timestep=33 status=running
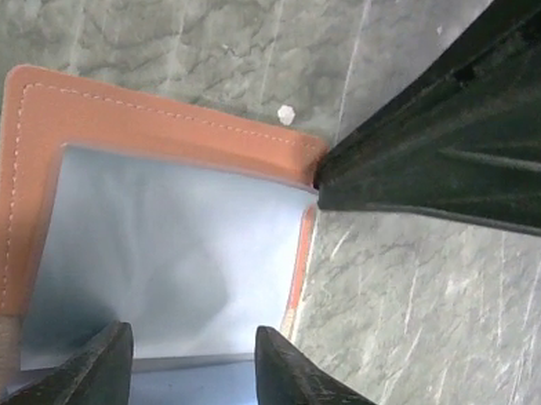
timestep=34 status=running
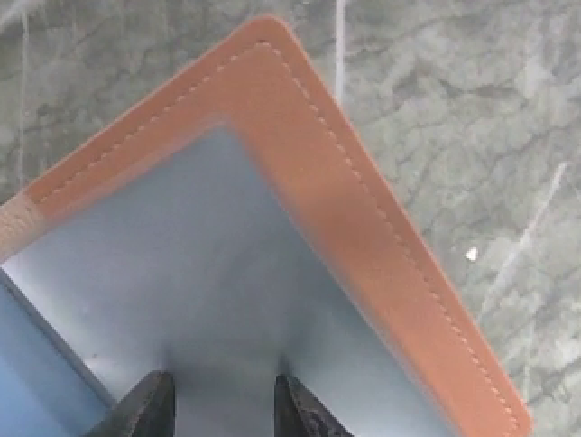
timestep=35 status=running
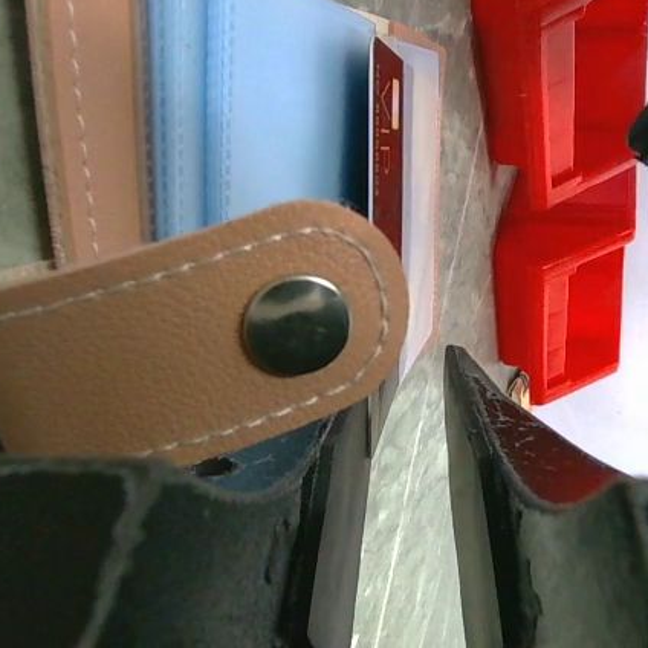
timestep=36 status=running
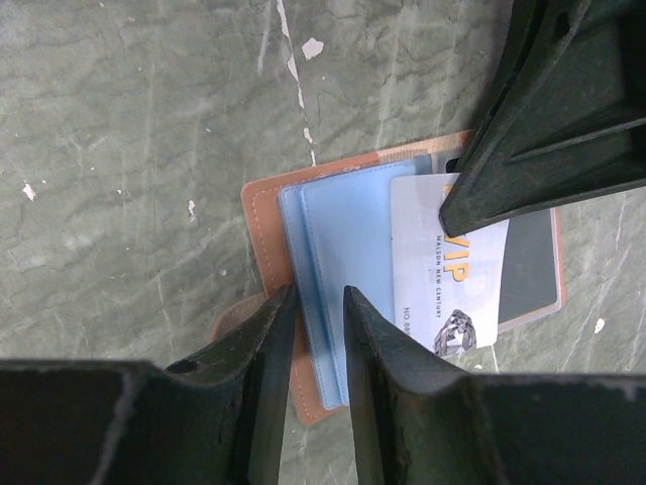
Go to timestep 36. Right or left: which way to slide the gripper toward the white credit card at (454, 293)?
right
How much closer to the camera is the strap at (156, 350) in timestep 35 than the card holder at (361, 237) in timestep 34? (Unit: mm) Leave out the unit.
94
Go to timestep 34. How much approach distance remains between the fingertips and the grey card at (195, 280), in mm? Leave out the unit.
20
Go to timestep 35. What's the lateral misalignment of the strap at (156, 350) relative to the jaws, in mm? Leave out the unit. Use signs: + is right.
-26
